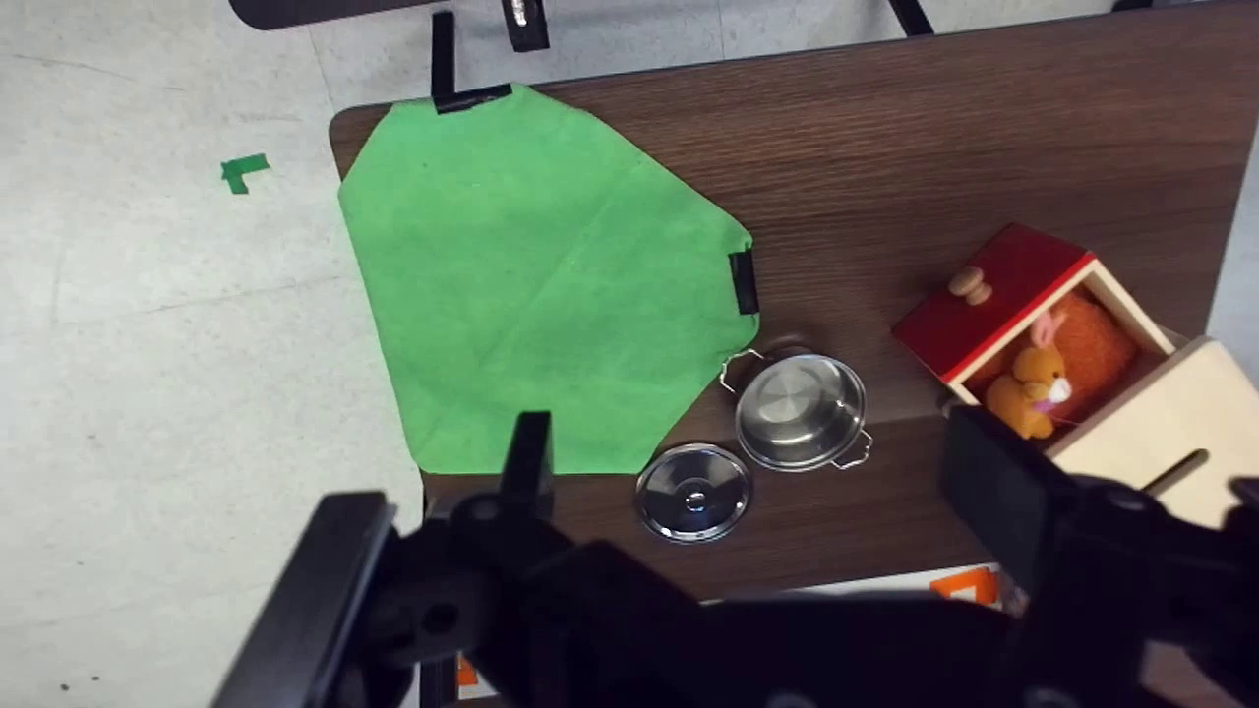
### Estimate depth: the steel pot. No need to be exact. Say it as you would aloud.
Fifty-five centimetres

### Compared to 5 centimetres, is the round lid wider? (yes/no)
Yes

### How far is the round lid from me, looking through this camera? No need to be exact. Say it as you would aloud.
Fifty-eight centimetres

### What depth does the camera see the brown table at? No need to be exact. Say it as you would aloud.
Forty-seven centimetres

